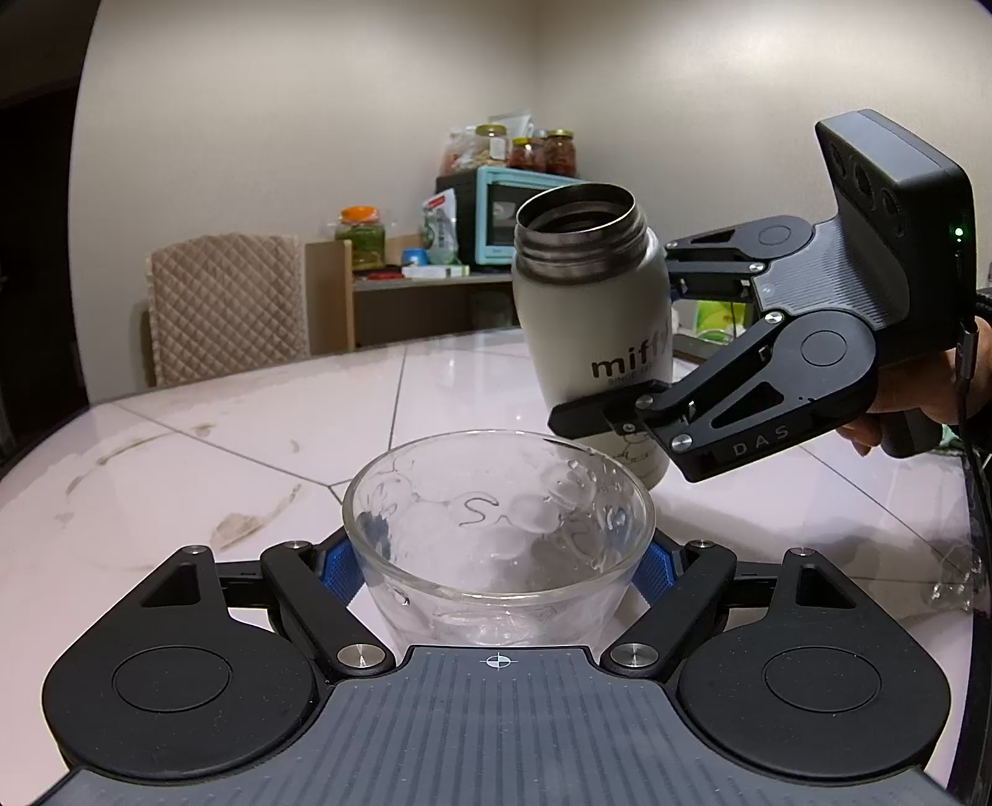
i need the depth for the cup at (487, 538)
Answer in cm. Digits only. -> 13.4
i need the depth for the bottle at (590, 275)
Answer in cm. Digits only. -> 15.3
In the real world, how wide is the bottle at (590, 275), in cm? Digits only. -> 5.9
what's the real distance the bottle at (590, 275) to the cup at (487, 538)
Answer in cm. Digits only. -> 9.2
